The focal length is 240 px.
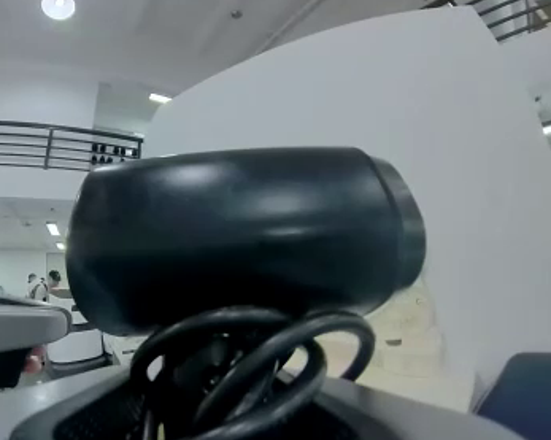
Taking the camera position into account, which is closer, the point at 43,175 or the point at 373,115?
the point at 373,115

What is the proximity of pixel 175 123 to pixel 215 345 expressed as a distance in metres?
2.844

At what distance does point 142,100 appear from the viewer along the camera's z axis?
4015mm

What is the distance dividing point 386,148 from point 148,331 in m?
1.033

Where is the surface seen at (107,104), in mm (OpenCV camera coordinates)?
(-2928, -2298, 3571)

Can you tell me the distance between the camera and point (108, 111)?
141.71 inches

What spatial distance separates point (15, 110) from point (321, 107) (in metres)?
4.186

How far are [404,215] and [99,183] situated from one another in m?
0.122

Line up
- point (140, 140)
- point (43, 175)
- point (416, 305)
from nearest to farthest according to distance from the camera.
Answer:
point (416, 305), point (43, 175), point (140, 140)

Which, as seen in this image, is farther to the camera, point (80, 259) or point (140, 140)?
point (140, 140)

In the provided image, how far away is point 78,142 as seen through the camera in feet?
8.995

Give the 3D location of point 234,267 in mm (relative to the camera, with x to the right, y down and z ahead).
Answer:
(-14, 16, 81)

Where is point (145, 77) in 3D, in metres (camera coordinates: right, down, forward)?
(-2.234, -2.792, 3.794)

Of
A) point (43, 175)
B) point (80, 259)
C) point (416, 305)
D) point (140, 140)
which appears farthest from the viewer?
point (140, 140)

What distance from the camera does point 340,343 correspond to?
0.909 metres

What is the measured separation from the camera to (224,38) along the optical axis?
423.8 cm

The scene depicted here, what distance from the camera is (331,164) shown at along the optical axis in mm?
101

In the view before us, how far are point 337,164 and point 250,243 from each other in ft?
0.164

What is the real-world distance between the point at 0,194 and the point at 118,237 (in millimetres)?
3707

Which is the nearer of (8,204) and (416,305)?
(416,305)

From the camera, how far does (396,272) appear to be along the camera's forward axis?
98 millimetres

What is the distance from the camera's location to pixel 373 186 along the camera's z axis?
9.9 cm

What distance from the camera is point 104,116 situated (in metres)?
3.522
